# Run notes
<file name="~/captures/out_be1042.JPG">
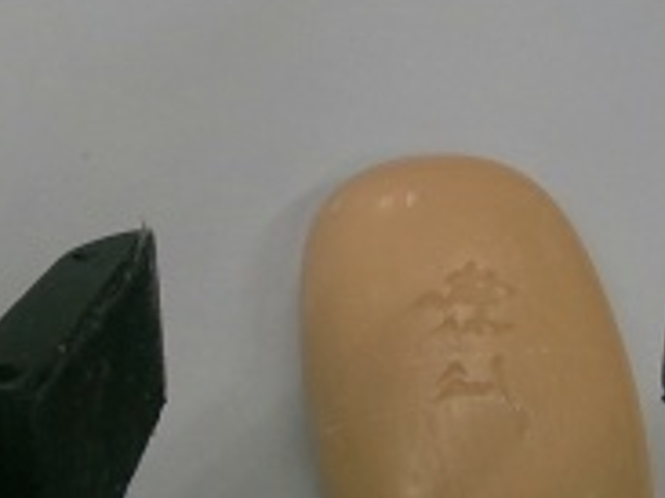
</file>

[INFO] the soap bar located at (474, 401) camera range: 13.0 cm.
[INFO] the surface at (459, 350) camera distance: 13.4 cm.
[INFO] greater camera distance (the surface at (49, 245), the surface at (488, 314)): The surface at (49, 245).
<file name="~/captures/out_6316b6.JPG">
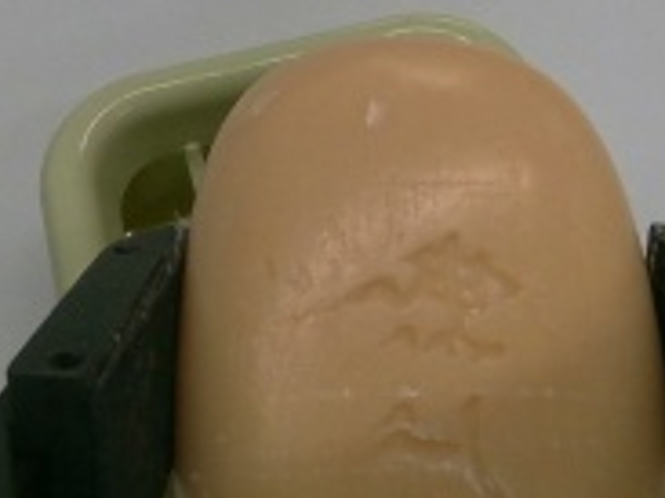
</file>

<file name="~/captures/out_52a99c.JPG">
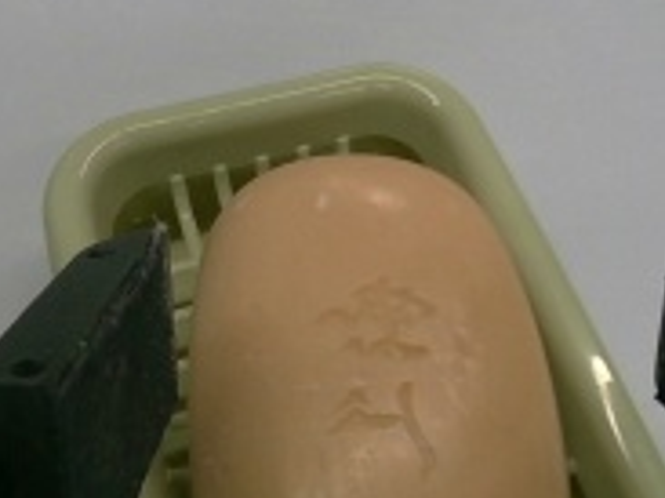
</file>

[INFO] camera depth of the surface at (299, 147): 15.9 cm.
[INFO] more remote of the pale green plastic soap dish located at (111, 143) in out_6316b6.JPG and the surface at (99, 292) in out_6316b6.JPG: The pale green plastic soap dish located at (111, 143) in out_6316b6.JPG.
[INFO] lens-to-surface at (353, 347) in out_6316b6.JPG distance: 7.9 cm.
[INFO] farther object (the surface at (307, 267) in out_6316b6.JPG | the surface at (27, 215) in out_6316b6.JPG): The surface at (27, 215) in out_6316b6.JPG.
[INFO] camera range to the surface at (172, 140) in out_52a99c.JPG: 14.8 cm.
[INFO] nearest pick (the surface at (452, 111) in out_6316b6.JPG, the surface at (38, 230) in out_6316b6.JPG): The surface at (452, 111) in out_6316b6.JPG.
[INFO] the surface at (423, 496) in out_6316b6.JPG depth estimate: 7.5 cm.
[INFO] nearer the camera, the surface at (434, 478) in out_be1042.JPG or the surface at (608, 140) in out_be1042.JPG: The surface at (434, 478) in out_be1042.JPG.
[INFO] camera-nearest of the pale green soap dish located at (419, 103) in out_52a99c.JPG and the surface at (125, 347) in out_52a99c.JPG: The surface at (125, 347) in out_52a99c.JPG.
